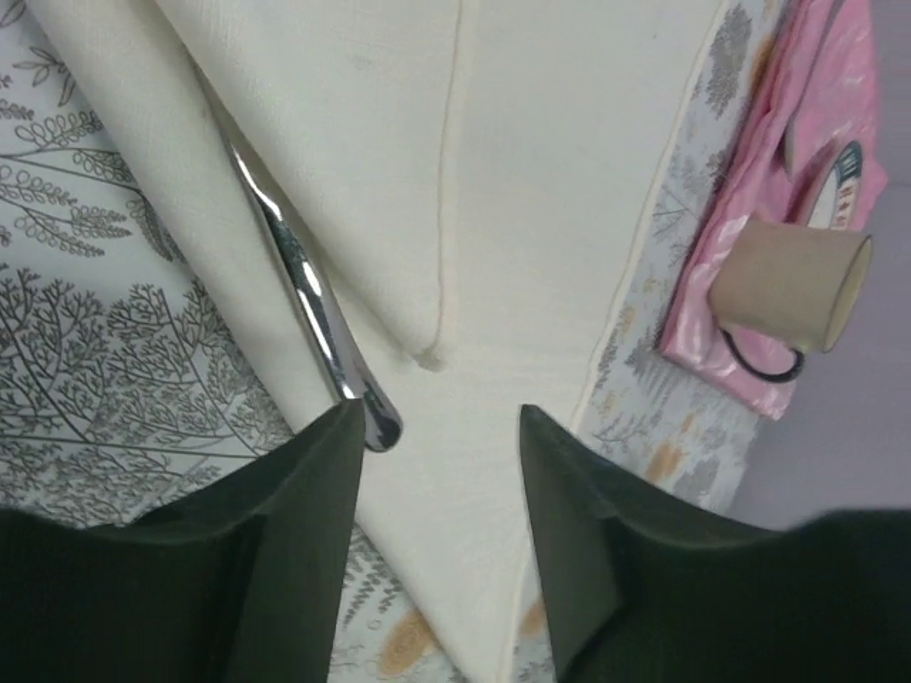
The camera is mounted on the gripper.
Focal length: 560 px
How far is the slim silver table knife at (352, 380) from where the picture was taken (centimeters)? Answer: about 19.6cm
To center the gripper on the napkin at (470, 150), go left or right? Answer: right
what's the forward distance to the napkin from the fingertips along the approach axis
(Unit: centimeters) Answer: about 10.7cm
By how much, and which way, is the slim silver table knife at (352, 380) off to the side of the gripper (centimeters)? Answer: left: 3.1cm
